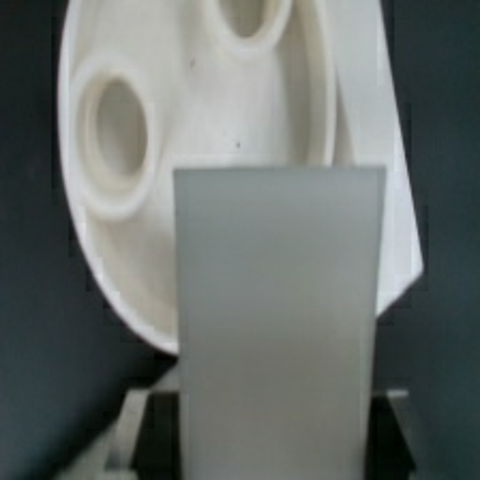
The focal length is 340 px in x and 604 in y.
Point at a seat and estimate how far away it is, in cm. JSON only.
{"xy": [193, 129], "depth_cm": 14.7}
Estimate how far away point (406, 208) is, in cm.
14.3
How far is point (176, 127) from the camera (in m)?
0.146
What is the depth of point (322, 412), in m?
0.071
